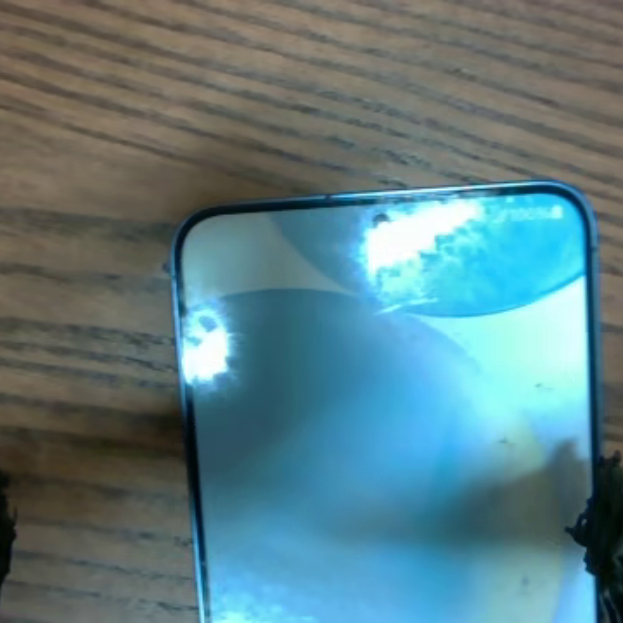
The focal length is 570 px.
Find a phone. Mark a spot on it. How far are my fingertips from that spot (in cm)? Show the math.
Where the fingertips would meet: at (277, 512), depth ≈ 9.5 cm
Phone: at (388, 310), depth ≈ 9.9 cm
Forward = object depth − fingertip depth = 9.9 − 9.5 = 0.4 cm
Right of the fingertips ≈ 1.9 cm
Down from the fingertips ≈ -3.4 cm
Total distance = √(forward² + right² + down²) = √(0.4² + 1.9² + (-3.4)²) = 3.9 cm
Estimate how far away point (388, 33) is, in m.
0.105
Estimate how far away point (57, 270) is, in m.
0.108
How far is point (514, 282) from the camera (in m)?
0.099
